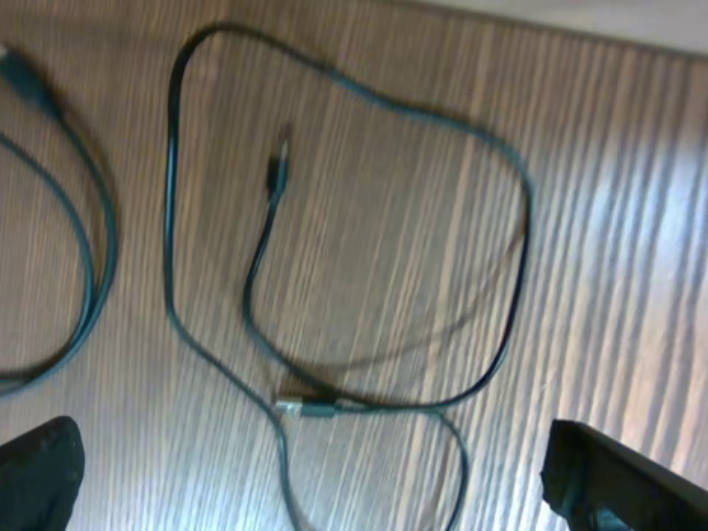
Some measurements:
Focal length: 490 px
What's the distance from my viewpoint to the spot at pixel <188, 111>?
8.7 inches
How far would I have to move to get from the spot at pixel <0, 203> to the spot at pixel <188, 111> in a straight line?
3.9 inches
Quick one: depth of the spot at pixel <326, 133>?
9.0 inches
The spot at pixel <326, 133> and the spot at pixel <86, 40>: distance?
4.6 inches
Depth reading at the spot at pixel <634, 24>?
8.6 inches
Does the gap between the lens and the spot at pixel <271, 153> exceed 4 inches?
yes
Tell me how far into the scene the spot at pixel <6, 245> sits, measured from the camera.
8.7 inches
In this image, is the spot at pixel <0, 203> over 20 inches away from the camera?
no
